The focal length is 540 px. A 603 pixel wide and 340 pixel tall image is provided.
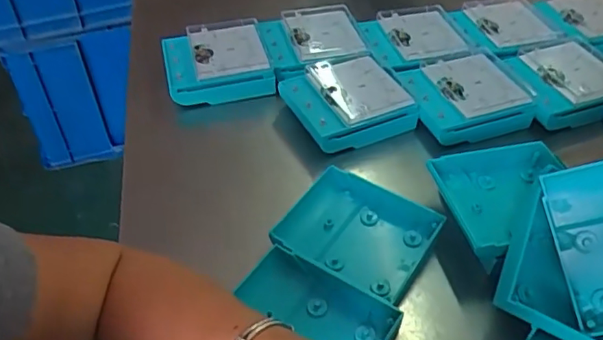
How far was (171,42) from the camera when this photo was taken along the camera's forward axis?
630mm

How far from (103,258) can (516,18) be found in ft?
1.852

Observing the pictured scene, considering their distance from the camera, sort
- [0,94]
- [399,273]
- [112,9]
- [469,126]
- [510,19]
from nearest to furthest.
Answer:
[399,273], [469,126], [510,19], [112,9], [0,94]

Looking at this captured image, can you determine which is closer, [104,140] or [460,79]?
[460,79]

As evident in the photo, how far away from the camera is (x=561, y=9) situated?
68.2 cm

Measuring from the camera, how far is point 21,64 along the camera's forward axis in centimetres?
132.3

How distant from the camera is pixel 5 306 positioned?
272 millimetres

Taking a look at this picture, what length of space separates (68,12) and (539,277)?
126.0 cm

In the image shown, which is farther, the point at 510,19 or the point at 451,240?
the point at 510,19

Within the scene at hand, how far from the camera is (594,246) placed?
0.395 m

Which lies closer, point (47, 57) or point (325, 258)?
point (325, 258)

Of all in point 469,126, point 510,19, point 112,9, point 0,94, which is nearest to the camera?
point 469,126

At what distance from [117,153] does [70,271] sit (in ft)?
4.104

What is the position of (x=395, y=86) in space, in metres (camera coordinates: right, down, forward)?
(0.099, -0.088, 0.572)

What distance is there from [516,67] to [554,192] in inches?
9.98

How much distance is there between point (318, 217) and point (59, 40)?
3.626 feet

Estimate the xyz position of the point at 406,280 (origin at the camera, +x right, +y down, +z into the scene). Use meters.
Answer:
(0.085, 0.089, 0.440)

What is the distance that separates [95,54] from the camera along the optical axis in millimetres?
1388

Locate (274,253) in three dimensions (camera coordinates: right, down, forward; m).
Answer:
(-0.022, 0.067, 0.434)

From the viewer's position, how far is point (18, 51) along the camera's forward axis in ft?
4.284

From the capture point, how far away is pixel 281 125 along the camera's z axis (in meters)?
0.591

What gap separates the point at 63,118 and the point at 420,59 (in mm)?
1176

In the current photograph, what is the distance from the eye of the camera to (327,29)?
2.094 feet
